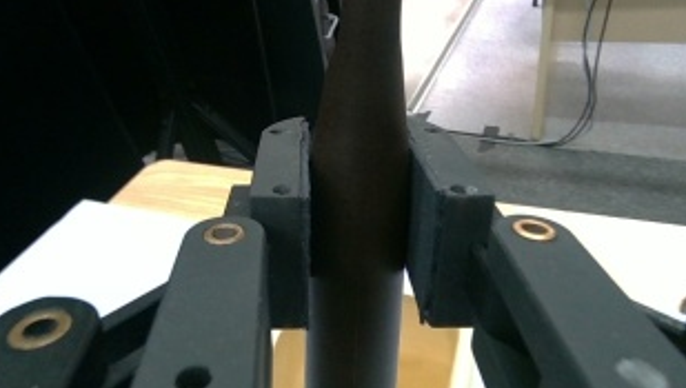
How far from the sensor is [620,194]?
133.2 cm

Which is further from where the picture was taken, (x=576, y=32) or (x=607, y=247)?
(x=576, y=32)

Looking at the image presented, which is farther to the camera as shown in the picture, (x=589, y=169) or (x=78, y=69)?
(x=589, y=169)

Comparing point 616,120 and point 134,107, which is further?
point 616,120

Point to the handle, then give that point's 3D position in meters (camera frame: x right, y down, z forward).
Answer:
(369, 14), at (0.005, -0.033, 0.088)

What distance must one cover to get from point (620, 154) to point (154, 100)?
4.510 ft

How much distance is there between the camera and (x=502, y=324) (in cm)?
7.7

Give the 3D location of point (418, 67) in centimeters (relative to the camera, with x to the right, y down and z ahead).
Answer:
(31.2, -53.1, 201.6)

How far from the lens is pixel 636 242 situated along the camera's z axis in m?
0.377

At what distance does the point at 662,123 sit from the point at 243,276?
5.846 feet

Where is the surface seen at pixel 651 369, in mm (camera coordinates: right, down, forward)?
(32, 18, 52)

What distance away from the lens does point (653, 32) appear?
47.65 inches

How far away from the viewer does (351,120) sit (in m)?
0.090

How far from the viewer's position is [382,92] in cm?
9.0

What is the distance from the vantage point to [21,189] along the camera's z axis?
1.043m

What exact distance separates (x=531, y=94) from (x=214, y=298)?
1863 millimetres

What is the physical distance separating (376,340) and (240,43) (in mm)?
1258

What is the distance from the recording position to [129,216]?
1.513 ft
